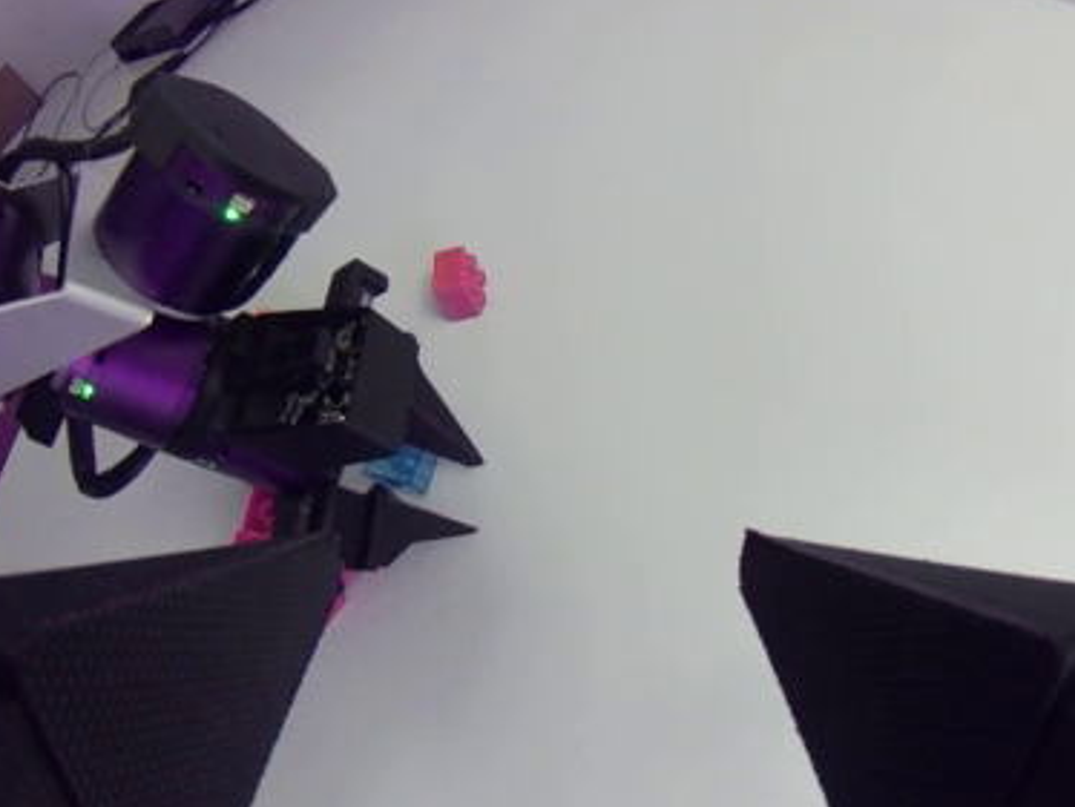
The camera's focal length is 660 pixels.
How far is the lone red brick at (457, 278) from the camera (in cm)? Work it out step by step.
Real span ≈ 4.3 cm
Edge pixels: (457, 248), (457, 320)
Span in the image = 320 − 248 = 72 px
Depth = focal length × real span ÷ span in the image = 660 × 4.3 ÷ 72 = 39.4 cm
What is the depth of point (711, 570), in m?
0.290
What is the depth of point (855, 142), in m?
0.380
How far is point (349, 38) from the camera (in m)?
0.626
